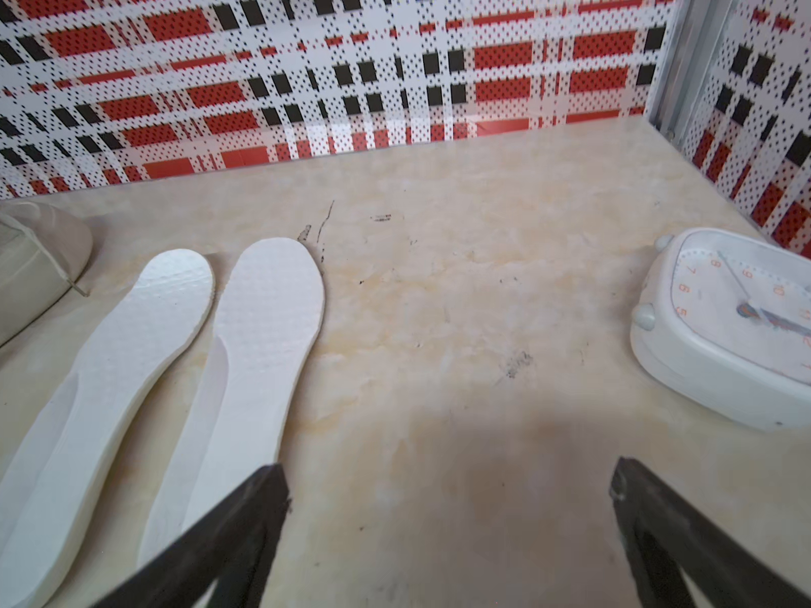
How far forward, along the gripper's axis, is the white clock @ <750, 326> from the tips of the jaws (cm)? A rough figure will do.
8

what correction lines the end effector up with the white clock @ <750, 326>? horizontal and vertical
(in cm) A rough figure will do. Positive means right and down.
+15, +0

